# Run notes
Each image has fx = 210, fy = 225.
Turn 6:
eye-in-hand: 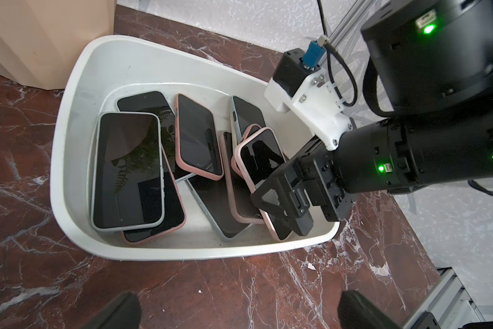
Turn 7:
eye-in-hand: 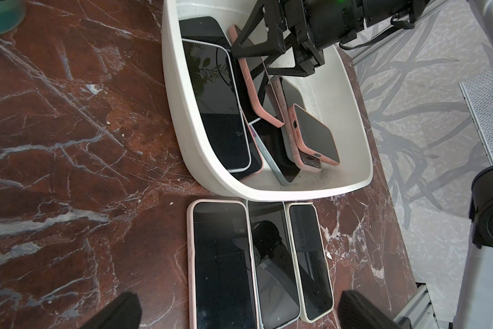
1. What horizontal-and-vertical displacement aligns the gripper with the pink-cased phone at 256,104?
Right 0.9 in, up 2.0 in.
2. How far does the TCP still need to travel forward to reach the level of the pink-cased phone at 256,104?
8.5 in.
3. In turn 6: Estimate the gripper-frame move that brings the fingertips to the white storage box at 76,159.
Left 6.5 in, up 0.5 in, forward 5.5 in.
